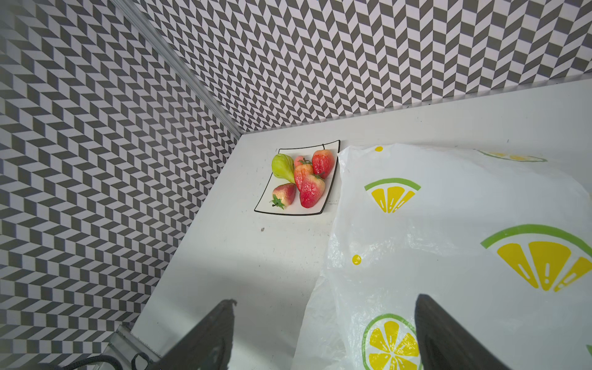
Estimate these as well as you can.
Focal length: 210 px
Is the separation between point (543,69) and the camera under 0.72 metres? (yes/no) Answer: Yes
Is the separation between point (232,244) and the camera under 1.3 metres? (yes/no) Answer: Yes
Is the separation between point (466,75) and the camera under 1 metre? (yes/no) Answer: Yes
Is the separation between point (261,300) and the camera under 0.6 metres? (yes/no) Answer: Yes
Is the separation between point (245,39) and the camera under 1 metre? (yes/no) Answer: Yes
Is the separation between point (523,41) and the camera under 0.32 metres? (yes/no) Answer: No
